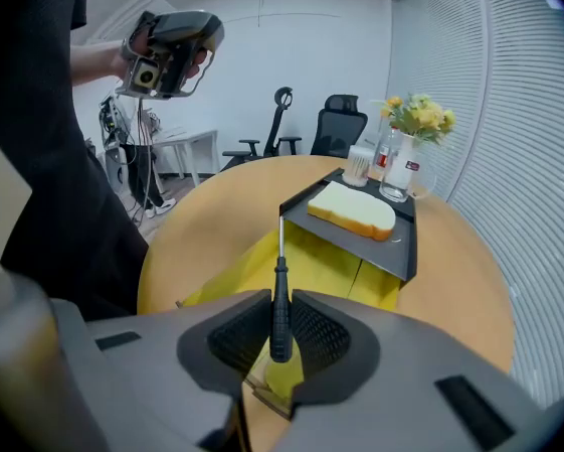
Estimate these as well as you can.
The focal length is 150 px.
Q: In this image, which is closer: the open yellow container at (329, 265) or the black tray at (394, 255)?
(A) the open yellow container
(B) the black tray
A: B
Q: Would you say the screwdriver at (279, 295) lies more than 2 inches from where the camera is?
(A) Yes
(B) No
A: A
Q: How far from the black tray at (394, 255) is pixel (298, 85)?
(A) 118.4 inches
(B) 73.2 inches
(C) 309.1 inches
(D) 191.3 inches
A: B
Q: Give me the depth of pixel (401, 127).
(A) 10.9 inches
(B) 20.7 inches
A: A
